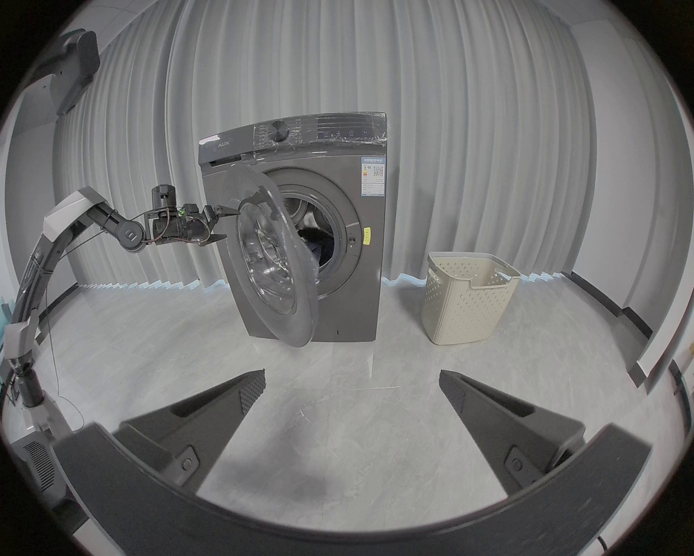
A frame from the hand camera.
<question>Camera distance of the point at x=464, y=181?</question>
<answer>93.8 centimetres</answer>
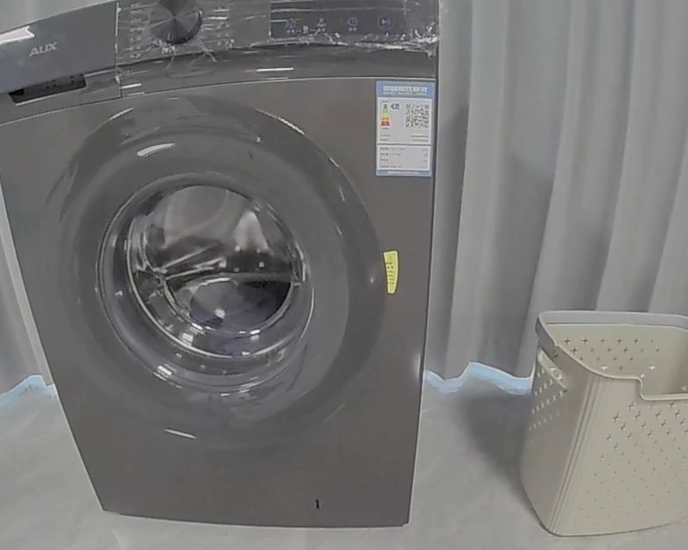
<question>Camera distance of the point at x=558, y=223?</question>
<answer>112.6 centimetres</answer>
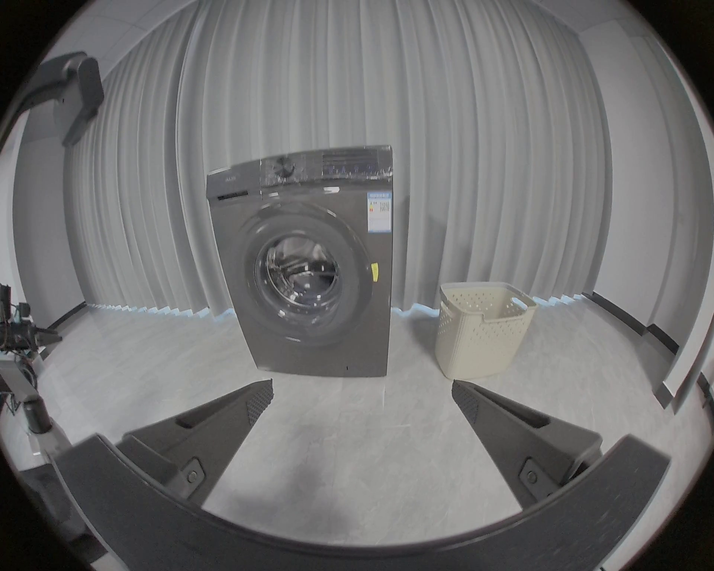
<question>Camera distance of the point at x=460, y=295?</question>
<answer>83.1 centimetres</answer>
